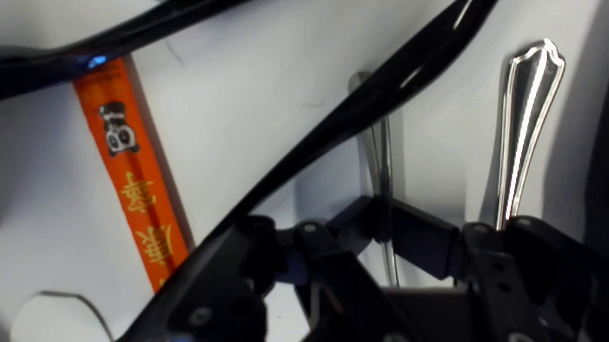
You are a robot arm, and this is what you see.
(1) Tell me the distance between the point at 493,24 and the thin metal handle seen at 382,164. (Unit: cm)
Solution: approx. 7.4 centimetres
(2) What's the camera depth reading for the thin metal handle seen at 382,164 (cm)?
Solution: approx. 15.9 centimetres
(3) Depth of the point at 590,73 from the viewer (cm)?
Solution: approx. 14.8 centimetres
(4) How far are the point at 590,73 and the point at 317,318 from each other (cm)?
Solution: approx. 15.2 centimetres
